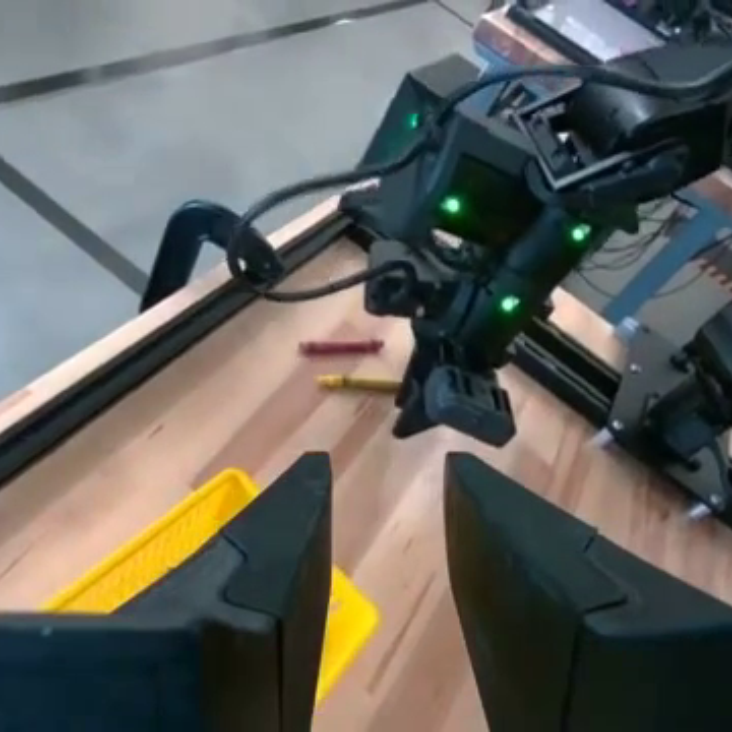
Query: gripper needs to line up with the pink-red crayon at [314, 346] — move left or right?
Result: Left.
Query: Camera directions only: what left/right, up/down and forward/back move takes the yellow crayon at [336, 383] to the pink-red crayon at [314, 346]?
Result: Left: 1.8 centimeters; up: 2.9 centimeters; forward: 1.6 centimeters.
